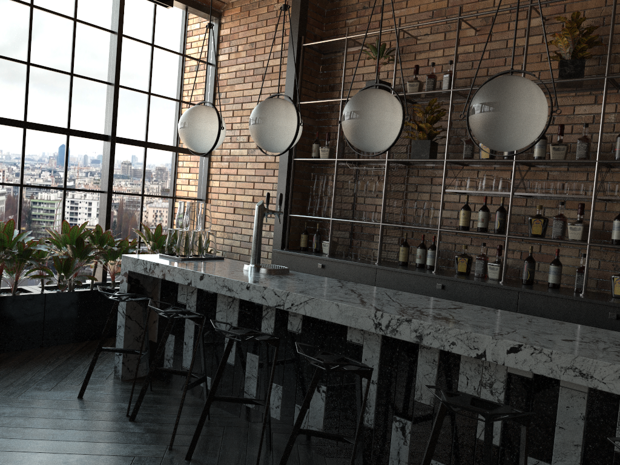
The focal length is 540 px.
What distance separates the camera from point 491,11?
4.16m

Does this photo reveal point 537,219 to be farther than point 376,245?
No

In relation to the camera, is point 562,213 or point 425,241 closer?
point 562,213

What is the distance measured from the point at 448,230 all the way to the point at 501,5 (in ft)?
6.39

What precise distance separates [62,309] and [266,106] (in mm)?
2684

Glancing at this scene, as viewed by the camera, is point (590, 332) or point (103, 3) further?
point (103, 3)

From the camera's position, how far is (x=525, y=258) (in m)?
4.33

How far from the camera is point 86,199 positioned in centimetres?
526

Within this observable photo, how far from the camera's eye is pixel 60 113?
4.99 meters

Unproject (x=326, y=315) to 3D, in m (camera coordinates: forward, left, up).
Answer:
(2.65, -0.08, -0.41)

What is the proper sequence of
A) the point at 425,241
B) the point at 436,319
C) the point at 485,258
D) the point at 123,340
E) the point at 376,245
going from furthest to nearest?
1. the point at 376,245
2. the point at 425,241
3. the point at 485,258
4. the point at 123,340
5. the point at 436,319

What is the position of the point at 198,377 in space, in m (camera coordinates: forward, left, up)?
(3.18, 0.66, -0.86)

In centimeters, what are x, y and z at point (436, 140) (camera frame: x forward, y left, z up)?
(465, -109, 80)

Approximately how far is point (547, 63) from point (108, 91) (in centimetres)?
402

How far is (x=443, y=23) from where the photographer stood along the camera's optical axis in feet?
15.8

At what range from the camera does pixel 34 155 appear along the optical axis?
4.85 m

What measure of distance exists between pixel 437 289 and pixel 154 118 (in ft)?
11.4

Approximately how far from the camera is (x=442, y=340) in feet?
7.39

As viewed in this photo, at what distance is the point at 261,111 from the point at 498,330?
1866 mm

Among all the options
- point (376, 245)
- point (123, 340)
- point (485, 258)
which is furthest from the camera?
point (376, 245)

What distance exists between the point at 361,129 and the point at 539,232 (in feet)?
6.54

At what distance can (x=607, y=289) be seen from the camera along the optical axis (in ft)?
12.9

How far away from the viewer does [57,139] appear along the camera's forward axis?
4.99 m
